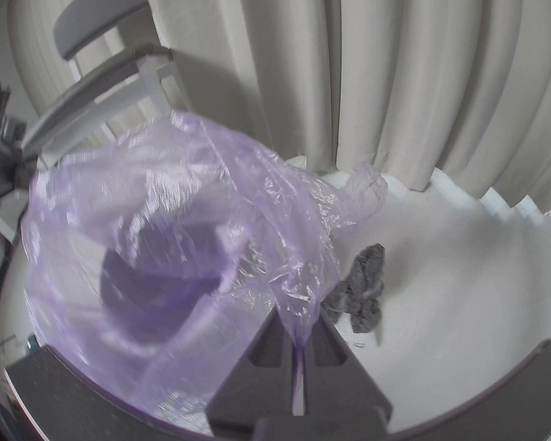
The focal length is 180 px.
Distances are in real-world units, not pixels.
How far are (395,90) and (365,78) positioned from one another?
0.076 metres

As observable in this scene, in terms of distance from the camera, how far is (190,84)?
408mm

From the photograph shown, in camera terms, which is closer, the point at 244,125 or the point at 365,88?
the point at 365,88

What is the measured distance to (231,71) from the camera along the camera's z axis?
0.408 m

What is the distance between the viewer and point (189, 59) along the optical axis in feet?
1.157

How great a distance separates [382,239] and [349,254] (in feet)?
0.302

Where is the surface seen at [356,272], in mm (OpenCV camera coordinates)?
(109, 73, 230)

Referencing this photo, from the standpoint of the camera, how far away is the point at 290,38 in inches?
10.79

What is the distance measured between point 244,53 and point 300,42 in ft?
0.499

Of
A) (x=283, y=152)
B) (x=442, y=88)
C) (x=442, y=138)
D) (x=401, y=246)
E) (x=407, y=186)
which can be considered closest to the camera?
(x=442, y=88)

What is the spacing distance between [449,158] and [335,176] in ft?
1.155

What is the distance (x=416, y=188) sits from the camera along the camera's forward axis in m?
0.395

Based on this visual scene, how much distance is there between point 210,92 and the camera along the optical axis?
0.445 meters

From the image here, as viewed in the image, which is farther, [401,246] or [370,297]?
[401,246]

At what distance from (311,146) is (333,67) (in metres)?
0.195

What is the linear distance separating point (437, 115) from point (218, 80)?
1.829 ft

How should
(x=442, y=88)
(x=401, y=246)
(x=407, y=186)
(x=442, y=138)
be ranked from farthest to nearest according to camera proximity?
(x=407, y=186)
(x=401, y=246)
(x=442, y=138)
(x=442, y=88)

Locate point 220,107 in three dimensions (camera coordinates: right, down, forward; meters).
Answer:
(-0.178, -0.343, 0.489)

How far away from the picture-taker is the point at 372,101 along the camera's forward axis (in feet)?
0.945

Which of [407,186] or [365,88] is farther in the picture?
[407,186]

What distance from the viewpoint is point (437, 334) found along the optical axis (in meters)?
0.241

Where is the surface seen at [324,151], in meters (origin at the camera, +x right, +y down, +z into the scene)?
(0.123, -0.176, 0.431)

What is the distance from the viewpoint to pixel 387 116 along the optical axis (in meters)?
0.316
